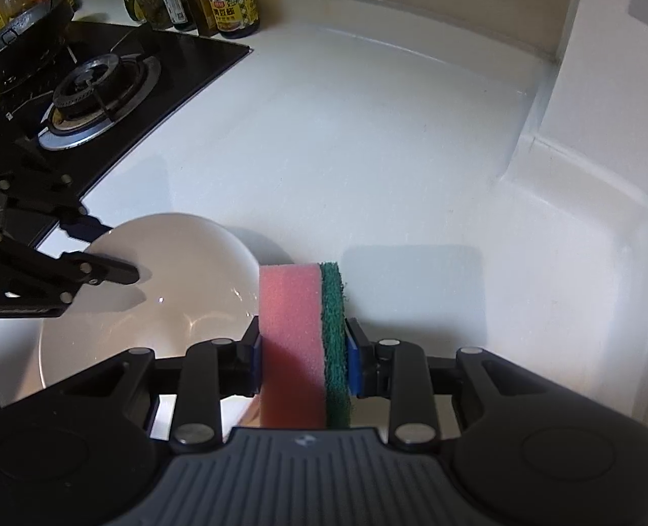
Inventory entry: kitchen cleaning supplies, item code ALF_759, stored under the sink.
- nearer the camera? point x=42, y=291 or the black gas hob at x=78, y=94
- Point x=42, y=291 is the nearer one.
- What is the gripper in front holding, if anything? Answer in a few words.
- A two-coloured sponge
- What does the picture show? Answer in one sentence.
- A black gripper holds a pink and green sponge over a white kitchen counter, with a white bowl and a gas stove to the left.
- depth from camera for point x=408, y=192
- It's roughly 30.3 cm from the lens.
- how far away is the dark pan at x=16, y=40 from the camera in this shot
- About 41.6 cm.
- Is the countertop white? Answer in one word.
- Yes
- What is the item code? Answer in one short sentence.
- The item code is ALF_759.
